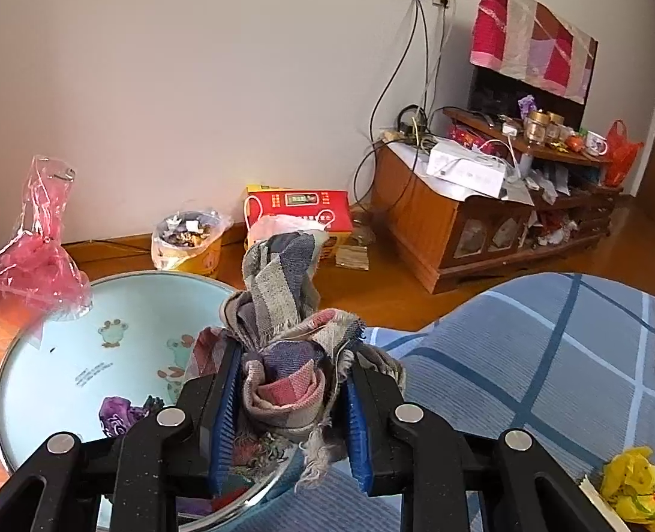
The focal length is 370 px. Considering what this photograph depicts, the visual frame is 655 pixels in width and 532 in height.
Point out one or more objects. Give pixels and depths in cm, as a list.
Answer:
- bunched plaid rag (282, 341): 10.2 cm
- red box (299, 212): 116.2 cm
- wooden TV cabinet (469, 215): 114.8 cm
- basin (61, 334): 24.9 cm
- blue checked tablecloth (529, 341): 26.9 cm

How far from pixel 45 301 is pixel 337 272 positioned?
1.22 meters

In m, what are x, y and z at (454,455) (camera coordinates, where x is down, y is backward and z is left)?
(0.038, -0.065, -0.027)

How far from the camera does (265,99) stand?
1.16 m

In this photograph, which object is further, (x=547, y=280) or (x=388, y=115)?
(x=388, y=115)

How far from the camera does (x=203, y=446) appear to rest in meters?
0.07

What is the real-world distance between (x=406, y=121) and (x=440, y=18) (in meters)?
0.47

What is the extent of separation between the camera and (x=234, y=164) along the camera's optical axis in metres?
1.25

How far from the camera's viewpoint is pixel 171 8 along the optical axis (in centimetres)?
85.5

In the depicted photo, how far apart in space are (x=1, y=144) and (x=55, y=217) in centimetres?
118.9

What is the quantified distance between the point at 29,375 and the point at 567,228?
1960 mm

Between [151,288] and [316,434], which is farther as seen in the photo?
[151,288]

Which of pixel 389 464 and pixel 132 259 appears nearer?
pixel 389 464

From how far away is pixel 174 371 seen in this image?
35.1 centimetres

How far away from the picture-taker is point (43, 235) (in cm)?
16.1

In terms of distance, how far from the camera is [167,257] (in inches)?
40.84

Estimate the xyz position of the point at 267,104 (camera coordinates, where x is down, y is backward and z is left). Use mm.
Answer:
(-553, -1170, 195)

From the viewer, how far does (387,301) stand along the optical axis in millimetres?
1245
